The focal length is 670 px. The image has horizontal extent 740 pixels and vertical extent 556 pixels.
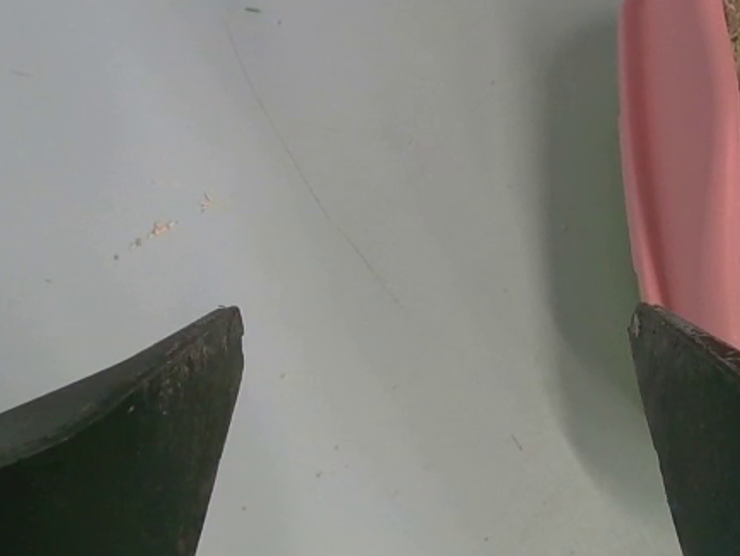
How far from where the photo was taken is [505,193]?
449 mm

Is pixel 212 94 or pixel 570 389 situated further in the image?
pixel 212 94

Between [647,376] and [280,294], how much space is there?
0.323m

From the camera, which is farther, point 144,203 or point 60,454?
point 144,203

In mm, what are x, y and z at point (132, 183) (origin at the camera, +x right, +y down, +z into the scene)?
(-159, -65, 465)

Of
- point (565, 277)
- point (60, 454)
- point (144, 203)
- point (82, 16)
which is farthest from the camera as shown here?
point (82, 16)

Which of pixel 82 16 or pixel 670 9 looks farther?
pixel 82 16

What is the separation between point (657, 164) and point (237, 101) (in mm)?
292

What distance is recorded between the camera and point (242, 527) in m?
0.395

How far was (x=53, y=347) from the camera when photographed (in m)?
0.434

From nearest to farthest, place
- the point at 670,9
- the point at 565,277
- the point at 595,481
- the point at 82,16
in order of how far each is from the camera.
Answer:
the point at 670,9 < the point at 595,481 < the point at 565,277 < the point at 82,16

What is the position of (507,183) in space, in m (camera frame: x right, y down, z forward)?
(0.095, -0.066, 0.451)

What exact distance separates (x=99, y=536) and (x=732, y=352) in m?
0.099

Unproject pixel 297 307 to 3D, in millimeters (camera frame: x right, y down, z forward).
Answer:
(-45, 18, 432)

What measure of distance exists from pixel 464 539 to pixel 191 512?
294 mm

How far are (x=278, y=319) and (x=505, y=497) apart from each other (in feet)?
0.572

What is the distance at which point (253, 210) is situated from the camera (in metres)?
0.455

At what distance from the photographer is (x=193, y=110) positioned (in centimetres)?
48.1

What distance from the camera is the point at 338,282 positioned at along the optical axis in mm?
436

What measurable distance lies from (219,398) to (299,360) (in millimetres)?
286

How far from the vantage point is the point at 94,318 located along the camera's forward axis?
17.25 inches

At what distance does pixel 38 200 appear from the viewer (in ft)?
1.525

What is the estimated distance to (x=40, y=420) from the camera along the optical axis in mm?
92
